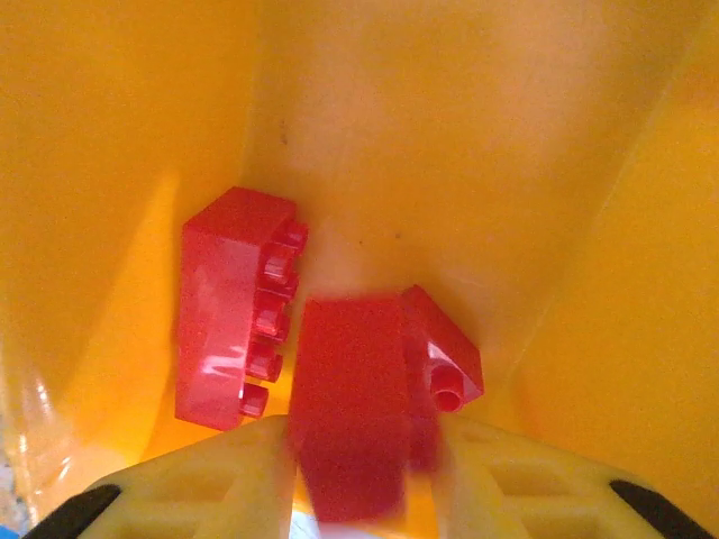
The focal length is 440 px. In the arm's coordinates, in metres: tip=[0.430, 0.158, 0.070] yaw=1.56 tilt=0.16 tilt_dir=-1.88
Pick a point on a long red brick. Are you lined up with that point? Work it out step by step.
Long red brick: pixel (230, 316)
Spot straight below the gripper: (361, 437)
Gap right in the picture ~ -0.035 m
Gap up in the picture ~ 0.017 m
Picture right, in the arm's axes = (cos(yaw), sin(yaw)) = (cos(1.56), sin(1.56)) = (0.011, 1.000)
Picture up, in the arm's axes = (-sin(yaw), cos(yaw)) = (-1.000, 0.011)
Move = gap right * picture right + gap up * picture up = -0.035 * (0.011, 1.000) + 0.017 * (-1.000, 0.011) = (-0.017, -0.035) m
Goal = tip + move = (0.430, 0.158) + (-0.017, -0.035) = (0.413, 0.123) m
Length of the move = sqrt((-0.017)**2 + (-0.035)**2) = 0.039 m
Lined up (within 0.02 m)? 0.039 >= 0.02, so no
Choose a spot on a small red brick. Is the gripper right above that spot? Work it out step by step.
Small red brick: pixel (449, 353)
Spot straight below the gripper: (361, 437)
Gap right in the picture ~ 0.019 m
Gap up in the picture ~ 0.000 m
Picture right, in the arm's axes = (cos(yaw), sin(yaw)) = (cos(1.56), sin(1.56)) = (0.011, 1.000)
Picture up, in the arm's axes = (-sin(yaw), cos(yaw)) = (-1.000, 0.011)
Move = gap right * picture right + gap up * picture up = 0.019 * (0.011, 1.000) + 0.000 * (-1.000, 0.011) = (0.000, 0.019) m
Goal = tip + move = (0.430, 0.158) + (0.000, 0.019) = (0.430, 0.177) m
Length of the move = sqrt(0.000**2 + 0.019**2) = 0.019 m
Lined up (within 0.02 m)? 0.019 < 0.02, so yes
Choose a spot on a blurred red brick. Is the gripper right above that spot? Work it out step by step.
Blurred red brick: pixel (348, 417)
Spot straight below the gripper: (361, 437)
Gap right in the picture ~ -0.001 m
Gap up in the picture ~ 0.014 m
Picture right, in the arm's axes = (cos(yaw), sin(yaw)) = (cos(1.56), sin(1.56)) = (0.011, 1.000)
Picture up, in the arm's axes = (-sin(yaw), cos(yaw)) = (-1.000, 0.011)
Move = gap right * picture right + gap up * picture up = -0.001 * (0.011, 1.000) + 0.014 * (-1.000, 0.011) = (-0.014, -0.001) m
Goal = tip + move = (0.430, 0.158) + (-0.014, -0.001) = (0.416, 0.157) m
Length of the move = sqrt((-0.014)**2 + (-0.001)**2) = 0.014 m
Lined up (within 0.02 m)? 0.014 < 0.02, so yes
